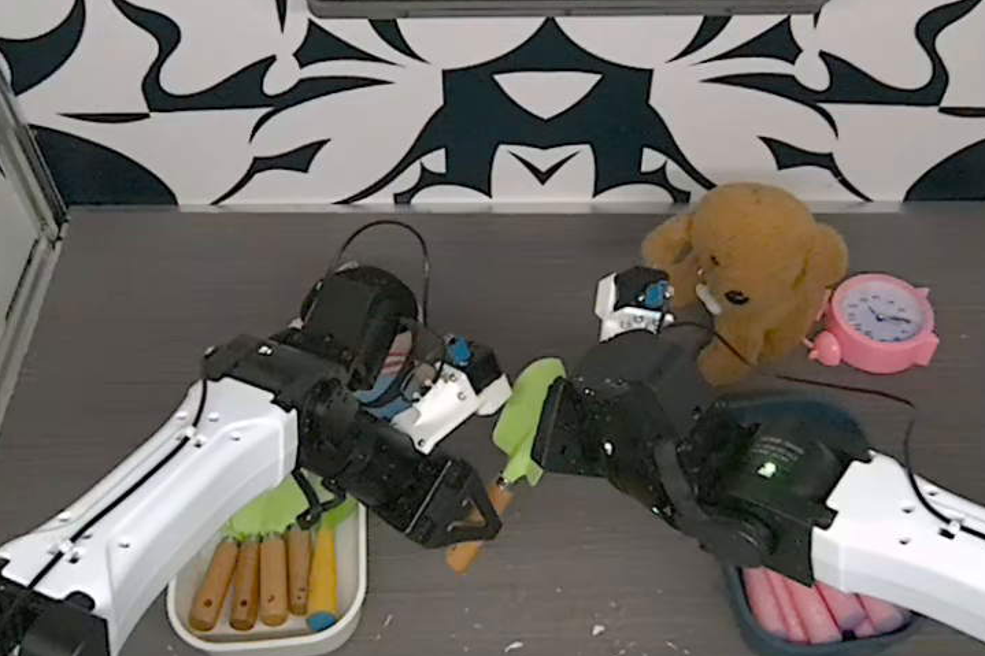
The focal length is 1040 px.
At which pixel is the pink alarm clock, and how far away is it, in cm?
(871, 322), 110.1 cm
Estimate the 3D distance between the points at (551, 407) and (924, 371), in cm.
57.0
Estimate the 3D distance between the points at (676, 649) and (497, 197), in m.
0.587
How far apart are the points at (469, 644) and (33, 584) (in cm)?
50.5
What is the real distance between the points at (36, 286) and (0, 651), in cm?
81.6
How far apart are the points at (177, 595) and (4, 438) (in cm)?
30.5
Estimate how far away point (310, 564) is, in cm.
91.8
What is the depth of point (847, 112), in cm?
118.3
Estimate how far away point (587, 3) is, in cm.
95.5
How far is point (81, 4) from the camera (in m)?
1.056
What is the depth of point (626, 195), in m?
1.256
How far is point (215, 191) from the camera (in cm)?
125.7
